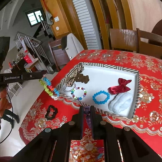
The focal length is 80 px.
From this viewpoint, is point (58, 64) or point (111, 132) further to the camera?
point (58, 64)

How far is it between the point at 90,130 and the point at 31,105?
5.977 feet

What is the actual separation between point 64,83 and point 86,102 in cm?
15.3

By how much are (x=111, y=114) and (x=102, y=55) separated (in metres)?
0.430

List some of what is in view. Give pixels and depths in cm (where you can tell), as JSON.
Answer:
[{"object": "purple bracelet", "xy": [88, 120]}, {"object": "tray", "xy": [137, 89], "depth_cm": 23.0}, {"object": "black scrunchie", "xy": [51, 112], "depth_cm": 30.0}, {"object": "colourful bead necklace", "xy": [48, 88]}]

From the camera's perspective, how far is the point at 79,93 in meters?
0.327

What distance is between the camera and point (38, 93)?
170.7 cm

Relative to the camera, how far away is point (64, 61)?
105.5 centimetres

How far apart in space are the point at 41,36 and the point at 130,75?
386.6 cm

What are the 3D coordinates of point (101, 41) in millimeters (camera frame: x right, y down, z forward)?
(338, -663, 1135)

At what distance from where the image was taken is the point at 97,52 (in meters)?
0.575

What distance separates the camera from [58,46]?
0.954 m

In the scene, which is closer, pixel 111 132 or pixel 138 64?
pixel 111 132

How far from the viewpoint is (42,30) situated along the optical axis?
114.62 inches

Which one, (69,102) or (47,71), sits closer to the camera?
(69,102)

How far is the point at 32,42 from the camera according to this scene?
64.82 inches

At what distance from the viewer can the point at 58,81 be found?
0.438m

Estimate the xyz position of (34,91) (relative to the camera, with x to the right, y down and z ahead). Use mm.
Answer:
(-1316, 261, 1851)
